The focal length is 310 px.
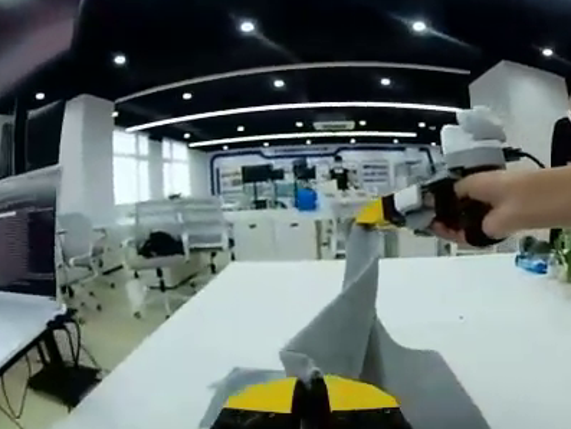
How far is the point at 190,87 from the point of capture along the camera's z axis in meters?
4.667

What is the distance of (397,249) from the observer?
9.239 feet

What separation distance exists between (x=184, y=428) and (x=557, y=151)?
2196 millimetres

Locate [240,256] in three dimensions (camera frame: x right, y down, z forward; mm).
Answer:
(-450, 417, 3018)

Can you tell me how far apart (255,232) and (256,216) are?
15.4cm

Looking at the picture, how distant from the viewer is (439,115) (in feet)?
16.964

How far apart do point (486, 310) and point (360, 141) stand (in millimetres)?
5257

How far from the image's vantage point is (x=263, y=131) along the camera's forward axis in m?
5.624

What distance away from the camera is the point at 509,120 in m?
2.867

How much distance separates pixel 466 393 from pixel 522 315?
35.5cm

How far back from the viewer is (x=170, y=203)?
2.924 m

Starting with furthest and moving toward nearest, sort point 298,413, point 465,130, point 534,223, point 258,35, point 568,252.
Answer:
point 258,35 → point 568,252 → point 465,130 → point 534,223 → point 298,413

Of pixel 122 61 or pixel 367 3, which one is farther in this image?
pixel 122 61

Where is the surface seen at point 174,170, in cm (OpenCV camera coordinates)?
(-223.8, -89.8, 583.9)

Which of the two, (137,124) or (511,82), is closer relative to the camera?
(511,82)

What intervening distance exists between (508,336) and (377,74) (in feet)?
15.709

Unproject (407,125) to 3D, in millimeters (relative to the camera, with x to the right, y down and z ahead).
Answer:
(2268, -1724, 5309)

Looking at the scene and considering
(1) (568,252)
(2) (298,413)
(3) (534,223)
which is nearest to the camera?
(2) (298,413)

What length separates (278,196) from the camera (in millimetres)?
5604

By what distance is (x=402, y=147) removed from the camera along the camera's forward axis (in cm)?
540.9

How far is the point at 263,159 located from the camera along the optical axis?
5650mm

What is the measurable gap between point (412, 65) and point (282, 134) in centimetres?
267.4

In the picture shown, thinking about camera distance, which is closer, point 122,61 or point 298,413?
point 298,413
